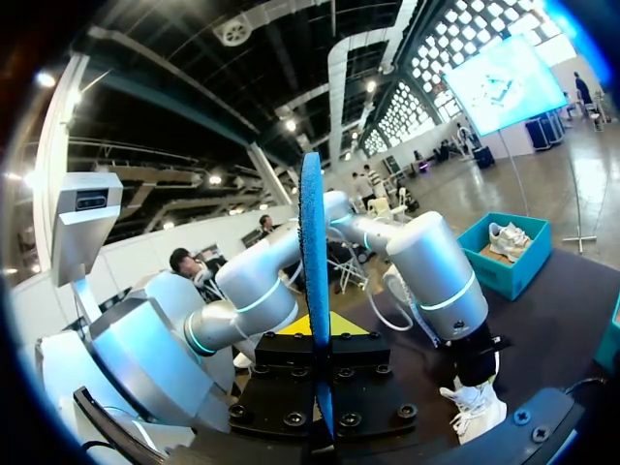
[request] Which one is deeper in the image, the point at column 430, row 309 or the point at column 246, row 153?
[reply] The point at column 246, row 153.
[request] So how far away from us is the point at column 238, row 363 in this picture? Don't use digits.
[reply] Five feet.
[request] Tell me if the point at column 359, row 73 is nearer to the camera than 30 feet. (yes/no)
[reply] Yes.
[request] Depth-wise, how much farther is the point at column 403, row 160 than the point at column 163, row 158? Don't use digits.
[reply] Eleven feet.
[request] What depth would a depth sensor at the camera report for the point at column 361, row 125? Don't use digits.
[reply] Twenty-three feet.
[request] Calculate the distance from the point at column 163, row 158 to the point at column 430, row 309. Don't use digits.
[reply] Eighteen feet.
